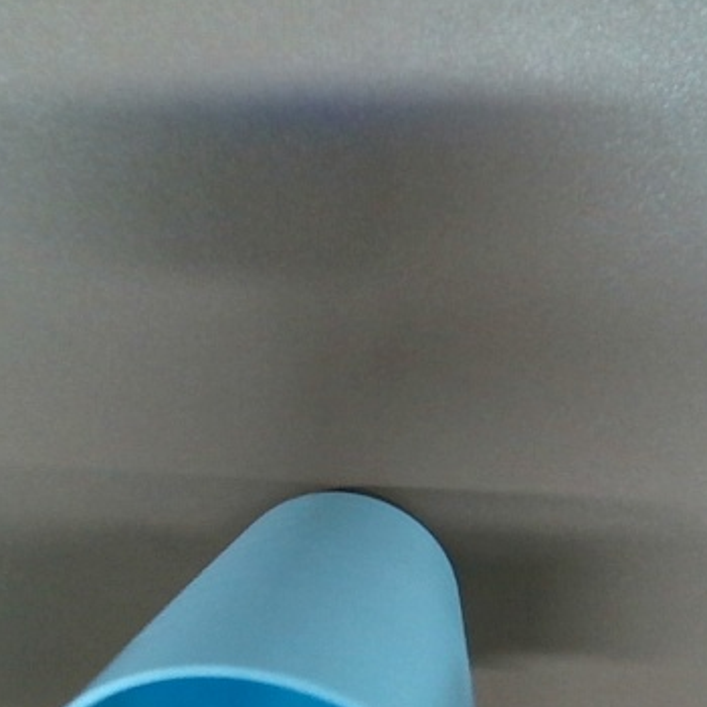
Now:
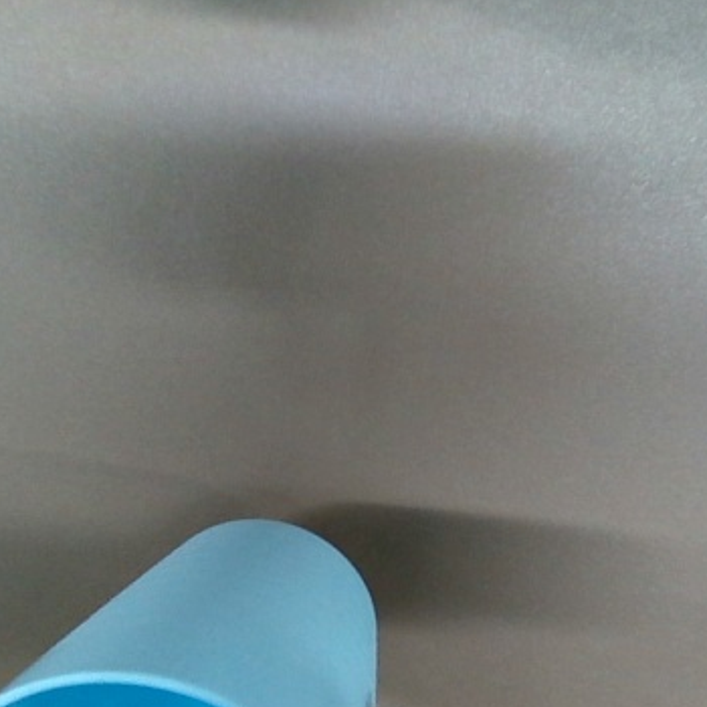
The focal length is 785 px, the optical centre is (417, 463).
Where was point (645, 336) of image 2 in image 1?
[550, 166]
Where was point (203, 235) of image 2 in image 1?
[21, 106]
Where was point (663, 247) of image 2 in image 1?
[557, 48]
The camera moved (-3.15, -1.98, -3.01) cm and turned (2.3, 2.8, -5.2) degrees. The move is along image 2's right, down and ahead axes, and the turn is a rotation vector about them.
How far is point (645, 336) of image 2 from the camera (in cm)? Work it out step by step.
Match in image 1: (550, 166)
Lens distortion: small
Without the rotation = (550, 166) rotated by (-2.3, -2.8, 5.2) degrees = (534, 215)
Disparity in y = 215 - 336 = -121 px
Pixels from centre = 215 - 463 = -248 px
Depth = (focal length · move down - pixels from centre · move ahead) / disparity = (785 · (-1.98) - (-248) · (-3.01)) / (-121) = (-1554.3 - 746.48) / (-121) = -2300.78 / (-121) = 19.0 cm
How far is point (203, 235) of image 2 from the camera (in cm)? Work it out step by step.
Match in image 1: (21, 106)
Lens distortion: small
Without the rotation = (21, 106) rotated by (-2.3, -2.8, 5.2) degrees = (13, 99)
Disparity in x = 13 - 203 = -190 px
Pixels from centre = 13 - 417 = -404 px
Depth = (focal length · move right - pixels from centre · move ahead) / disparity = (785 · (-3.15) - (-404) · (-3.01)) / (-190) = (-2472.75 - 1216.04) / (-190) = -3688.79 / (-190) = 19.4 cm
